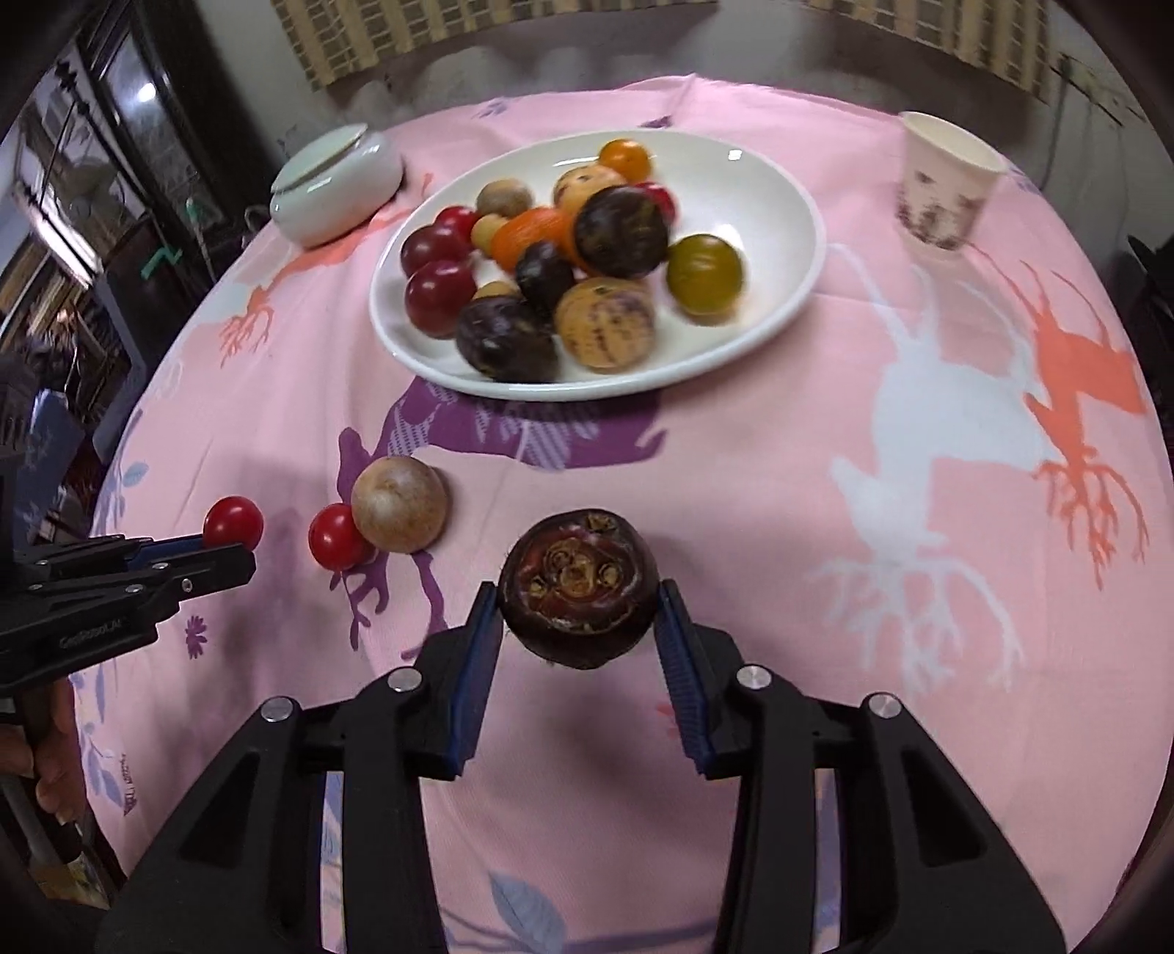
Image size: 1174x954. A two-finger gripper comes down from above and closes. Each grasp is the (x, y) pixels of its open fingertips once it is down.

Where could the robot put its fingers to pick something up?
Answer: [[336, 489], [448, 577]]

